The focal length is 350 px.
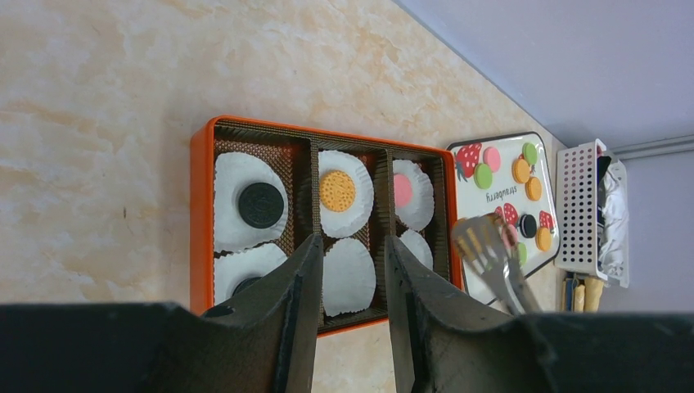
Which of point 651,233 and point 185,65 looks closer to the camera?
point 185,65

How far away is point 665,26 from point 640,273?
545 mm

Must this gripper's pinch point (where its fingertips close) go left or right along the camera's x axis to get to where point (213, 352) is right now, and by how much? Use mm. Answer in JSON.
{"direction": "left", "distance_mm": 17}

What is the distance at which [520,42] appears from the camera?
588 millimetres

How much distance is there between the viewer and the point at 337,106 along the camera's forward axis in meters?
0.438

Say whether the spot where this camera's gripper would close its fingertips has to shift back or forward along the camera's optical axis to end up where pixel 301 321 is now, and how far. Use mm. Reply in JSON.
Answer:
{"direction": "back", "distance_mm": 61}

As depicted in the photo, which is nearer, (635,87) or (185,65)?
(185,65)

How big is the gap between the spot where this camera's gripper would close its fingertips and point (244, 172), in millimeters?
230

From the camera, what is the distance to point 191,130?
1.083 ft

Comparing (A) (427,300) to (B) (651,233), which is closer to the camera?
(A) (427,300)

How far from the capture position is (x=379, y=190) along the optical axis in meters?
0.431

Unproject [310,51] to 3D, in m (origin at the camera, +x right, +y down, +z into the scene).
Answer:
(-0.050, -0.173, 0.421)

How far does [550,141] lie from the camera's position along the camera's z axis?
0.807m

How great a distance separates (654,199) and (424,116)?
0.662 metres

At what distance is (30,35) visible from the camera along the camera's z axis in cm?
26.5

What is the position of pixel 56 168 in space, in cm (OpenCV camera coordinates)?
(-22.7, -2.2, 26.7)

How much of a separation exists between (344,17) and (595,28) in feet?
1.273

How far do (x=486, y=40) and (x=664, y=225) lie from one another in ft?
1.983

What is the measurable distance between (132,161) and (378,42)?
1.144 ft

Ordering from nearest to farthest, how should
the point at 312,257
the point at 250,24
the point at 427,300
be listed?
the point at 427,300
the point at 312,257
the point at 250,24

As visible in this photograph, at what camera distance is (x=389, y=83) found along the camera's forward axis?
49.8cm

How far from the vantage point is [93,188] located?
0.280 m

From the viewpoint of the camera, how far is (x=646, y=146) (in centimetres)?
82.7

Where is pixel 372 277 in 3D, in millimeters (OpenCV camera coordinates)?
(24, 96, 422)

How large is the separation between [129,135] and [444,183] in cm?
36.6

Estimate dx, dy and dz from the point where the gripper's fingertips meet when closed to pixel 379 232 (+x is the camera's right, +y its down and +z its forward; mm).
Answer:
(32, 23, 278)

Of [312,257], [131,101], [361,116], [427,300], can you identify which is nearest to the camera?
[427,300]
